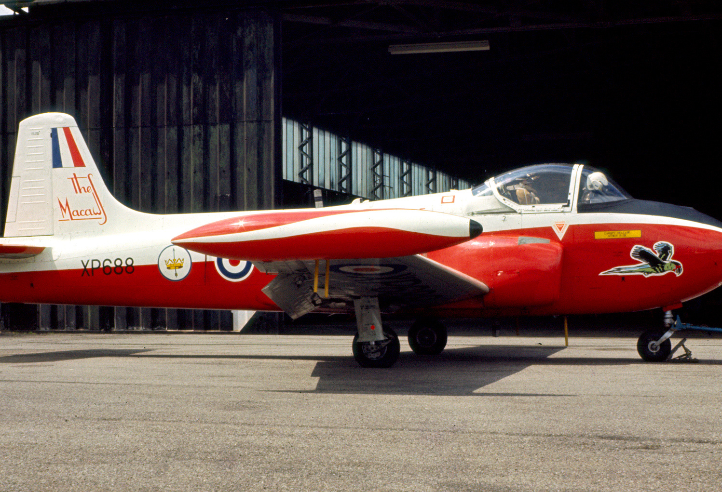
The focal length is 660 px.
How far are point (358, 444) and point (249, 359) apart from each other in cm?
562

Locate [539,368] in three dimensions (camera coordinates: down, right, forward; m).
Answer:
(1.50, 2.18, 8.08)

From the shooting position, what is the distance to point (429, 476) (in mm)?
3414

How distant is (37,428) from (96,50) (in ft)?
45.3

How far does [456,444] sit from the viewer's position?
13.5 ft

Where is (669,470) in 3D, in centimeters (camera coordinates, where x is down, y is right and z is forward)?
(118, 162, 349)

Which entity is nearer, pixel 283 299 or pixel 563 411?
pixel 563 411

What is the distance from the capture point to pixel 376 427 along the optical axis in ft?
15.3

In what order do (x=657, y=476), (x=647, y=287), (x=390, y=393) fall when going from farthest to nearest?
(x=647, y=287), (x=390, y=393), (x=657, y=476)

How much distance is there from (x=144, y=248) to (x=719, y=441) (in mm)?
7738

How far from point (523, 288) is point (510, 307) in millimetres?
396

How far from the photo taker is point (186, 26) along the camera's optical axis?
623 inches

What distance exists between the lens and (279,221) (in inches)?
252

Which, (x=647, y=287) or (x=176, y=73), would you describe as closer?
(x=647, y=287)

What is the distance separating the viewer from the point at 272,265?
24.7 ft

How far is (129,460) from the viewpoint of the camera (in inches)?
146

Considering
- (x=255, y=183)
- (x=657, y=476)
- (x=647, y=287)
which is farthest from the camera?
(x=255, y=183)

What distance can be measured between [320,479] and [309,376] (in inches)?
165

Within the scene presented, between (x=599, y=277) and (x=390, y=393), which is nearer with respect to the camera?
(x=390, y=393)

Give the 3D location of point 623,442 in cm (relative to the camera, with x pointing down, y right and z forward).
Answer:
(122, 163, 414)

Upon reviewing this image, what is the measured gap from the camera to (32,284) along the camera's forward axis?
9853 millimetres

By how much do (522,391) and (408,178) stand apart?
33298 mm

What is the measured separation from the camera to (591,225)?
8381mm
